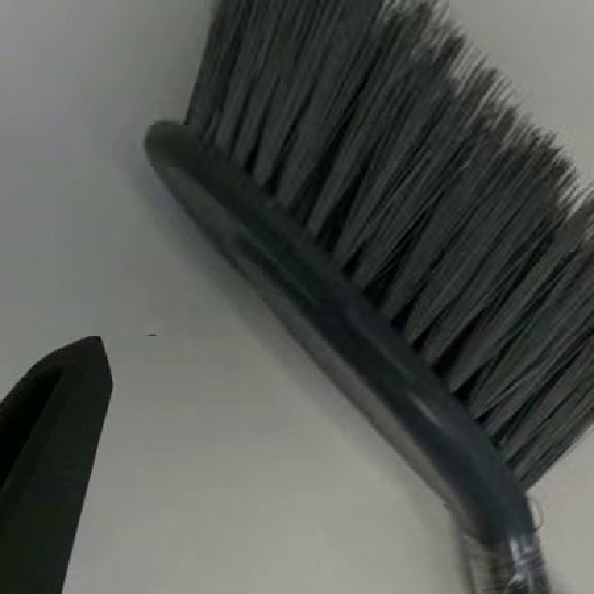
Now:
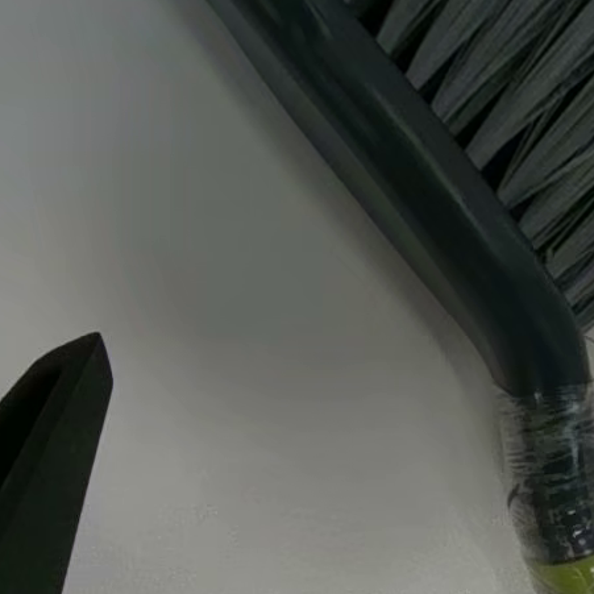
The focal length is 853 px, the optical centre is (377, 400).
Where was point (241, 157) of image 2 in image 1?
[264, 375]
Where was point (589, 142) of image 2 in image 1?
[525, 370]
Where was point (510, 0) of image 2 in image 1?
[469, 284]
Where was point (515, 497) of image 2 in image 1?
out of view
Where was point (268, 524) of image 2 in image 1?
out of view
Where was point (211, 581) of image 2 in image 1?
out of view
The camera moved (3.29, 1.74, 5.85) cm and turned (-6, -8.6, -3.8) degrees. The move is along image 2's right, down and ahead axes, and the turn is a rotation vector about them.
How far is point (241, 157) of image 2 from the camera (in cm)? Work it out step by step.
Same point in image 1: (264, 375)
Lens distortion: small
With the camera's turn undone = (264, 375) rotated by (6, 8.6, 3.8) degrees = (397, 282)
Disparity in x = 397 - 241 = 156 px
Pixels from centre = 397 - 377 = 20 px
Depth = (focal length * move right - pixels from centre * move ahead) / disparity = (853 * 3.29 - 20 * 5.85) / 156 = (2806.37 - 117) / 156 = 2689.37 / 156 = 17.2 cm
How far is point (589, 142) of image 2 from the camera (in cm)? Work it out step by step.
Same point in image 1: (525, 370)
Lens distortion: small
With the camera's turn undone = (525, 370) rotated by (6, 8.6, 3.8) degrees = (668, 292)
Disparity in y = 292 - 142 = 150 px
Pixels from centre = 292 - 400 = -108 px
Depth = (focal length * move down - pixels from centre * move ahead) / disparity = (853 * 1.74 - (-108) * 5.85) / 150 = (1484.22 - (-631.8)) / 150 = 2116.02 / 150 = 14.1 cm
